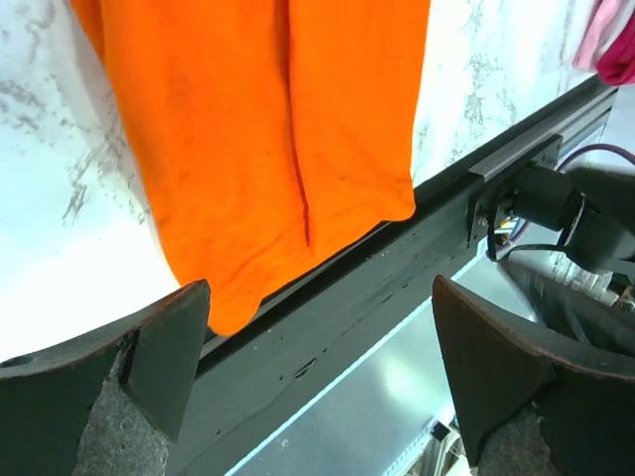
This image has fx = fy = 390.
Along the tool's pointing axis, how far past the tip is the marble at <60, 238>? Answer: about 21 mm
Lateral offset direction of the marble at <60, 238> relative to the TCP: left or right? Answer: left
